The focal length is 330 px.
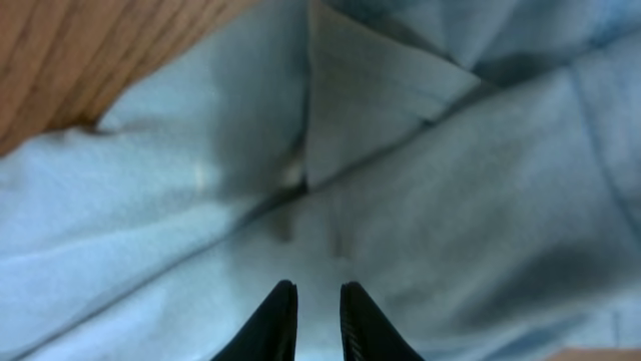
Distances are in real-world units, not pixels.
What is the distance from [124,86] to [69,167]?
45mm

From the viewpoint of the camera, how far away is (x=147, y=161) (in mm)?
117

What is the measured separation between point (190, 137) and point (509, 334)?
0.15 metres

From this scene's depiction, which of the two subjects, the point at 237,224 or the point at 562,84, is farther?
the point at 237,224

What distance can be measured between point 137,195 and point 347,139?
0.08 meters

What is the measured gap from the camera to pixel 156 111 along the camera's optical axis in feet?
0.34

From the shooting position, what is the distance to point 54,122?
0.350 ft

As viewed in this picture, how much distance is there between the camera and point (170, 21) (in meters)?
0.09

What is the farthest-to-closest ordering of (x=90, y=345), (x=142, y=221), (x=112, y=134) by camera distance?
(x=90, y=345)
(x=142, y=221)
(x=112, y=134)

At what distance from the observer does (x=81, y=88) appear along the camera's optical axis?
10.0 centimetres

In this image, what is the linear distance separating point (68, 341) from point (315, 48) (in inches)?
7.42

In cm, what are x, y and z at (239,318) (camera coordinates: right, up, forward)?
(-3.5, -6.3, 14.7)

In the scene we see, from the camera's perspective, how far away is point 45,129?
108 mm

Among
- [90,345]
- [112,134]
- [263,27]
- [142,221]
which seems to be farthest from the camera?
[90,345]

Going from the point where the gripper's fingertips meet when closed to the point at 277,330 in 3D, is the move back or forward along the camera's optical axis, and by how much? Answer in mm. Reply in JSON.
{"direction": "back", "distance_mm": 26}

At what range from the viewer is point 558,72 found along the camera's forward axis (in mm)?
96

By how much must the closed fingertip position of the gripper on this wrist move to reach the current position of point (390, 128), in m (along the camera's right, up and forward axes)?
(0.024, 0.052, 0.014)

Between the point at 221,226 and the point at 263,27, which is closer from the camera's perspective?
the point at 263,27

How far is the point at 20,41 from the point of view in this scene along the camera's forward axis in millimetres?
93

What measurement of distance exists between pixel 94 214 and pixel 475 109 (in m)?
0.15

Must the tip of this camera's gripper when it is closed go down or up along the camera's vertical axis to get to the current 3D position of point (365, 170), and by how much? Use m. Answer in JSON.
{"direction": "up", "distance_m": 0.038}

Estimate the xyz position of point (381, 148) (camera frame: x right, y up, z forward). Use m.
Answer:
(0.022, 0.010, 0.113)

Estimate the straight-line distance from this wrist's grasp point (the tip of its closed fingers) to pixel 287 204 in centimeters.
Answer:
4.3

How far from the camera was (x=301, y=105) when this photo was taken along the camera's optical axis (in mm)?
105

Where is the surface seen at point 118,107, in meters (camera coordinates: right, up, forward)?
(-0.063, 0.023, 0.103)

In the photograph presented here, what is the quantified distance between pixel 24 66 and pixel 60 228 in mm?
70

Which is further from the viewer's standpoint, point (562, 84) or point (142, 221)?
point (142, 221)
